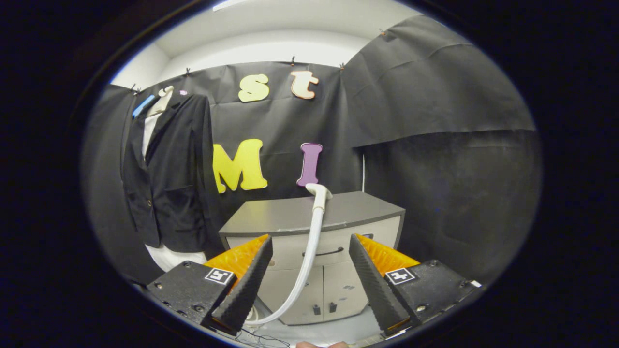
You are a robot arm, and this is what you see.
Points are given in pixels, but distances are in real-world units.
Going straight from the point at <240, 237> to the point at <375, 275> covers 0.356 metres.
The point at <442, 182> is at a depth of 0.446 metres.
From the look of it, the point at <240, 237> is 0.330 metres from the camera.
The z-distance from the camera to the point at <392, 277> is 0.063 metres.
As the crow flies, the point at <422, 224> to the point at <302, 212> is 0.529 metres.
